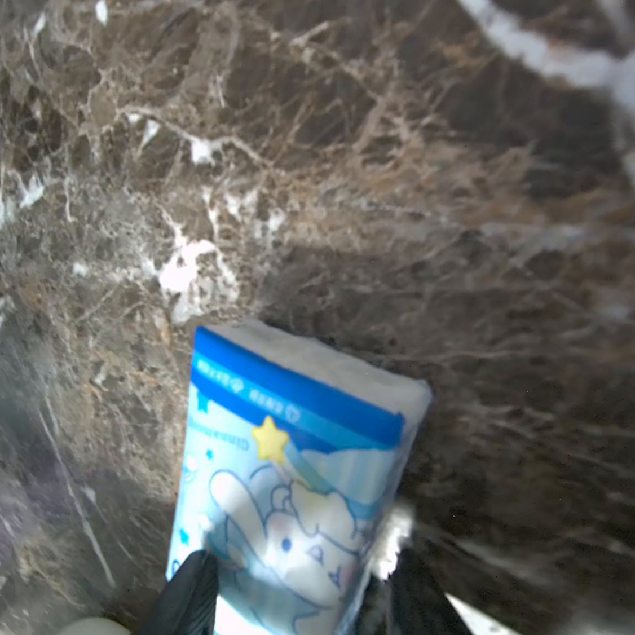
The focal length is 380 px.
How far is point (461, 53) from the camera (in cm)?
7.6
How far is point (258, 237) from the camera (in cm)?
10.7
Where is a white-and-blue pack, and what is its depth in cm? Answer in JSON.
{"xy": [303, 421], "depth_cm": 7.6}
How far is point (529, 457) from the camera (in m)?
0.081
